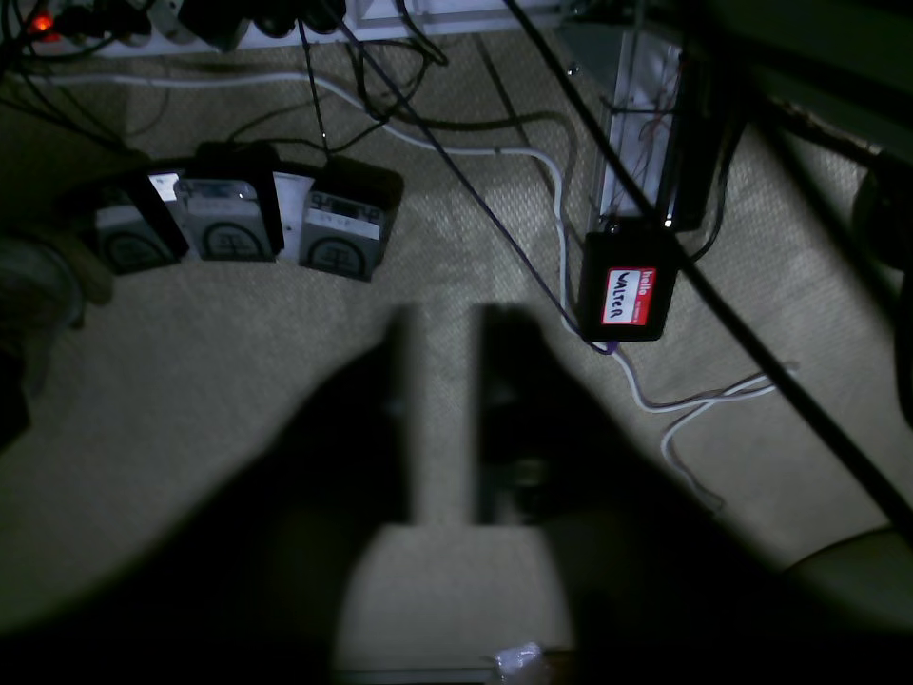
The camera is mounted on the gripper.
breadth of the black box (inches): 4
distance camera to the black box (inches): 23
